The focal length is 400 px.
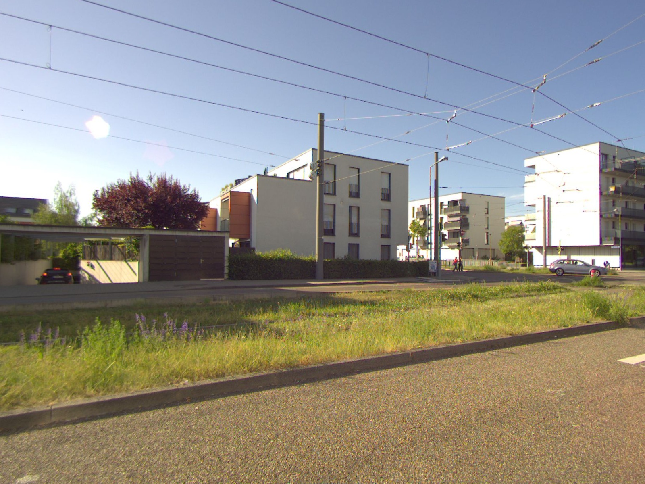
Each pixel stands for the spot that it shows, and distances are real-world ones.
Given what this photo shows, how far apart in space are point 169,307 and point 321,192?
20.5 m

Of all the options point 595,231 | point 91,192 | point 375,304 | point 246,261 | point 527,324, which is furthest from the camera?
point 595,231

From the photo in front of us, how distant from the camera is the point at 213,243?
71.6 feet

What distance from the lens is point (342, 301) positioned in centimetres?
1122

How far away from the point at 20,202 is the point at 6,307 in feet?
210

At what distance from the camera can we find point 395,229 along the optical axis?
33.4 meters

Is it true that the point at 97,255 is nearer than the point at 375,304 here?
No

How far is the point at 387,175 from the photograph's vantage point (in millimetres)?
33168

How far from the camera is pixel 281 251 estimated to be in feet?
78.5

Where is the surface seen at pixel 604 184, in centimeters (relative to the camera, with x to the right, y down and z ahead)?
(3853, -752, 5385)

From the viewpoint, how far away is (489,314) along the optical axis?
8405 mm

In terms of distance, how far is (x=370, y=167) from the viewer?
105 ft

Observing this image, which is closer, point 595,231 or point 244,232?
point 244,232

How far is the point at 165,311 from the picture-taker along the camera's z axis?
9.35 metres

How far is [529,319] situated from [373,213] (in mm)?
25054

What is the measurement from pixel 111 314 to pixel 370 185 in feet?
84.2

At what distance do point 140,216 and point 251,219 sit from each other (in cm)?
748

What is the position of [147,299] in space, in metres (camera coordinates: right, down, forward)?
(-5.01, 1.58, 11.44)

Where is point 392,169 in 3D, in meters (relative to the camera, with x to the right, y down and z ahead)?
(5.89, -5.86, 33.26)

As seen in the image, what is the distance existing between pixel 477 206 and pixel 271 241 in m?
60.5

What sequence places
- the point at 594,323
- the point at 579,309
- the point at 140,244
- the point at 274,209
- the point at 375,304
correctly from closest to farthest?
the point at 594,323 → the point at 579,309 → the point at 375,304 → the point at 140,244 → the point at 274,209

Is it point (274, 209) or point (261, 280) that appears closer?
point (261, 280)

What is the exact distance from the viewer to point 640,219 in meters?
57.7
